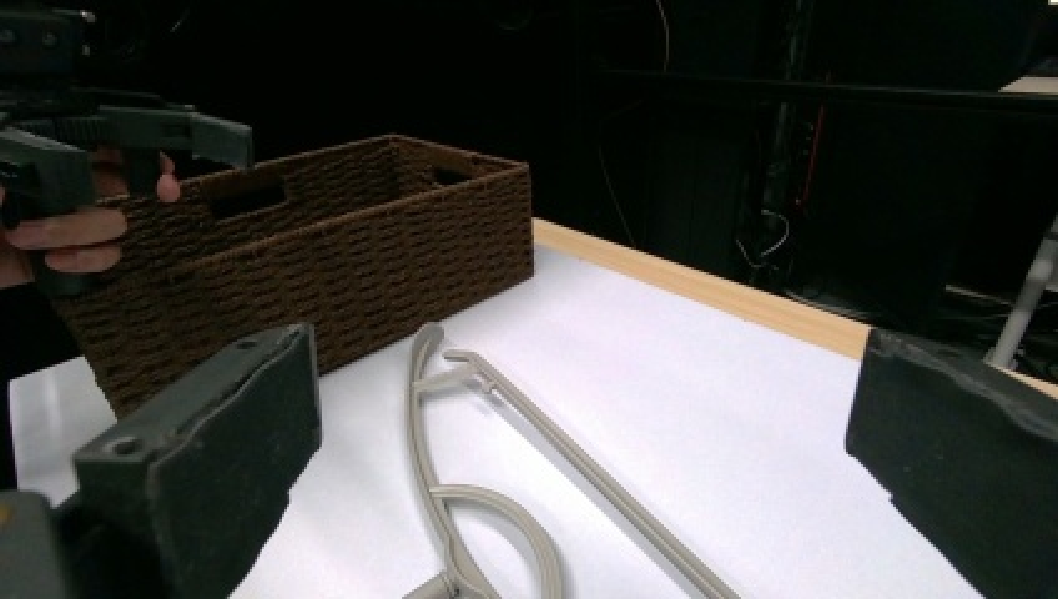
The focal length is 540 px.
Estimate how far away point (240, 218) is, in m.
0.586
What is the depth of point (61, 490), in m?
0.360
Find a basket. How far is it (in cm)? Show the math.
Position in the image: (350, 263)
Endpoints: (66, 319), (529, 215)
Size in the image = sqrt((529 - 66)^2 + (319 - 215)^2) = 475 px
Physical size ≈ 36.6 cm
Distance from the camera = focal length * physical size / size in the image = 540 * 36.6 / 475 = 41.6 cm
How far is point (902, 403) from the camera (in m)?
0.078
